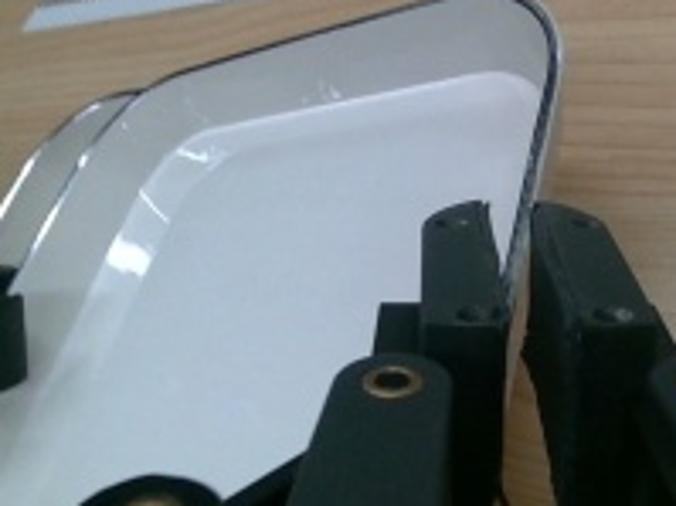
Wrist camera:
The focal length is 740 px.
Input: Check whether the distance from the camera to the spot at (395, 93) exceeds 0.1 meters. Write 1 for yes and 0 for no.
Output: 1
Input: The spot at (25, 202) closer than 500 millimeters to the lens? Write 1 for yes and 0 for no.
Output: 1
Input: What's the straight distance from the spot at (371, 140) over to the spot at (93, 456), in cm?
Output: The distance is about 10.3 centimeters.
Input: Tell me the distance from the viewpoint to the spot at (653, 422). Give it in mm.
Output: Depth: 65 millimeters.
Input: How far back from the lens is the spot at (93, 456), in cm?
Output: Maybe 19.1 centimeters.
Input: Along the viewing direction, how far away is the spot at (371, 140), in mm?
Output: Roughly 188 millimeters from the viewpoint.
